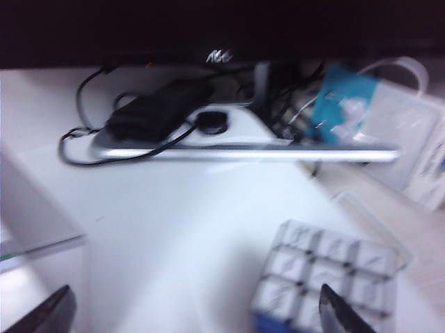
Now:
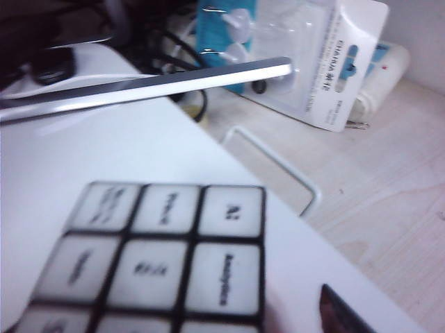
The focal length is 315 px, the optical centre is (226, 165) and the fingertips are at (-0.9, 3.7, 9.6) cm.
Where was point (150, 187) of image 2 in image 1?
[325, 232]
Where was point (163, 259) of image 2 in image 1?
[337, 273]
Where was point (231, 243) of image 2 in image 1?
[375, 275]
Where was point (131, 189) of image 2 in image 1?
[312, 230]
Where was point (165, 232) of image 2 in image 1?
[336, 259]
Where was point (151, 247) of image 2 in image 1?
[329, 265]
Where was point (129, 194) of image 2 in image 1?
[311, 233]
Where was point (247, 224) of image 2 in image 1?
[385, 267]
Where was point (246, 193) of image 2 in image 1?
[384, 250]
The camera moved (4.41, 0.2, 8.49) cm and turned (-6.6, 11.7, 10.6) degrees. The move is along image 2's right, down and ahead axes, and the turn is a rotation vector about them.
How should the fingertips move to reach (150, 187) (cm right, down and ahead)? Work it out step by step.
Same point in image 1: (325, 232)
Lens distortion: small
Without the rotation = (325, 232) rotated by (6.6, -11.7, -10.6) degrees = (264, 180)
Shift in x = 264 - 150 = 114 px
Pixels from centre = 264 - 226 = 38 px
Depth = (focal length * move right - pixels from centre * move ahead) / shift = (315 * 4.41 - 38 * 8.49) / 114 = (1389.15 - 322.62) / 114 = 1066.53 / 114 = 9.4 cm
Right of the camera = (x - centre x) * depth / focal length = (150 - 226) * 9.4 / 315 = -2.3 cm
Down from the camera = (y - centre y) * depth / focal length = (187 - 165) * 9.4 / 315 = 0.7 cm
From the fingertips = (right, down, depth) - fingertips = (-2.3, 0.7, 9.4) - (-0.9, 3.7, 9.6) = (-1.4, -3.0, -0.2) cm
Between the fingers? no
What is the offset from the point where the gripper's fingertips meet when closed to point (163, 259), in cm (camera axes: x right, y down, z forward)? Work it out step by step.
Same point in image 1: (337, 273)
Lens distortion: small
Without the rotation = (337, 273) rotated by (6.6, -11.7, -10.6) degrees = (280, 215)
Shift in x = 280 - 163 = 117 px
Pixels from centre = 280 - 226 = 54 px
Depth = (focal length * move right - pixels from centre * move ahead) / shift = (315 * 4.41 - 54 * 8.49) / 117 = (1389.15 - 458.46) / 117 = 930.69 / 117 = 8.0 cm
Right of the camera = (x - centre x) * depth / focal length = (163 - 226) * 8.0 / 315 = -1.6 cm
Down from the camera = (y - centre y) * depth / focal length = (259 - 165) * 8.0 / 315 = 2.4 cm
From the fingertips = (right, down, depth) - fingertips = (-1.6, 2.4, 8.0) - (-0.9, 3.7, 9.6) = (-0.7, -1.3, -1.6) cm
Between the fingers? no
